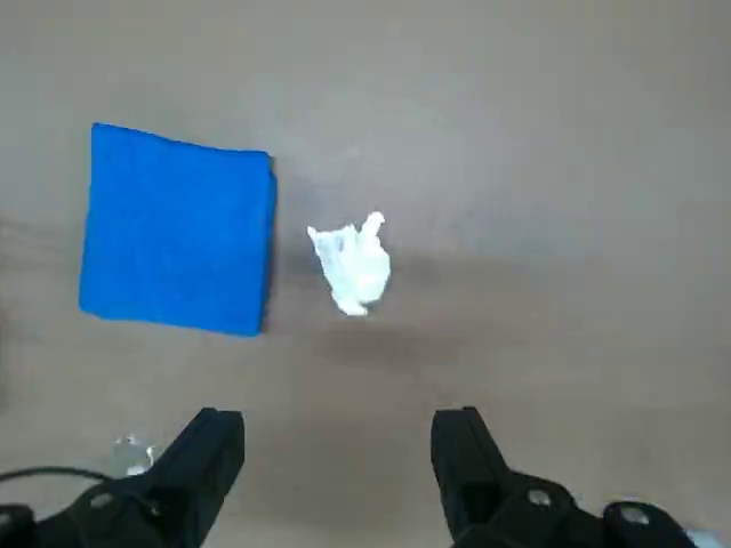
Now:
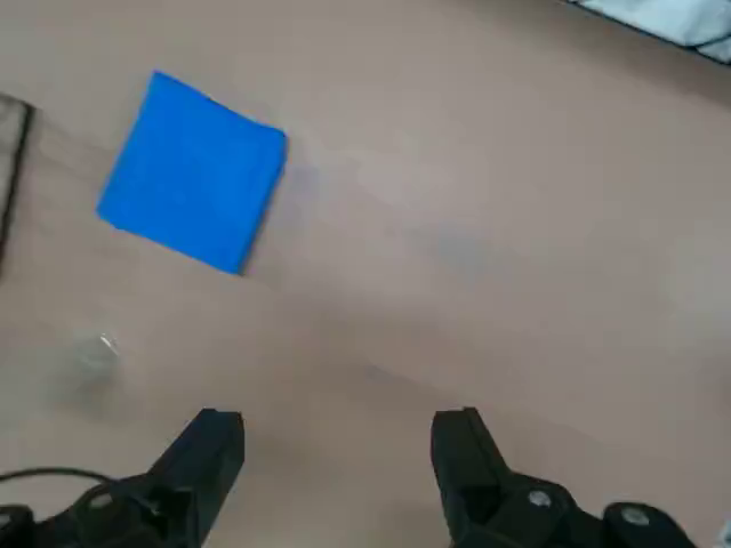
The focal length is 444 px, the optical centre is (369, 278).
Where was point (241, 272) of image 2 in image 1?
[261, 328]
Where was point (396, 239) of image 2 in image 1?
[432, 239]
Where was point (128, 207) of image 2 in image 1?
[113, 292]
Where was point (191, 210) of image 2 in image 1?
[185, 276]
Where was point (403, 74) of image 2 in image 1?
[387, 40]
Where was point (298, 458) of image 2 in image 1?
[386, 513]
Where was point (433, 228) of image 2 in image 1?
[472, 215]
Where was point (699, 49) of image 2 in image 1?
out of view
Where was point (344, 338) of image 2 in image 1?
[401, 369]
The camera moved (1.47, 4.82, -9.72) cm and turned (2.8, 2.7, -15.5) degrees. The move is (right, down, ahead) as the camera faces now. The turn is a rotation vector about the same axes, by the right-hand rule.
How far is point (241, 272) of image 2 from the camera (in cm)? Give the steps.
Same point in image 1: (261, 328)
Lens distortion: small
With the camera's turn undone = (261, 328) rotated by (-2.8, -2.7, 15.5) degrees = (226, 316)
Disparity in y = 316 - 272 = 44 px
Pixels from centre = 316 - 278 = 38 px
Depth = (focal length × move down - pixels from centre × move ahead) / disparity = (444 × 4.82 - 38 × (-9.72)) / 44 = (2140.08 - (-369.36)) / 44 = 2509.44 / 44 = 57.0 cm
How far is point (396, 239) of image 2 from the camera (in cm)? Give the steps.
Same point in image 1: (432, 239)
Lens distortion: small
With the camera's turn undone = (432, 239) rotated by (-2.8, -2.7, 15.5) degrees = (416, 276)
Disparity in y = 276 - 239 = 37 px
Pixels from centre = 276 - 278 = -2 px
Depth = (focal length × move down - pixels from centre × move ahead) / disparity = (444 × 4.82 - (-2) × (-9.72)) / 37 = (2140.08 - 19.44) / 37 = 2120.64 / 37 = 57.3 cm
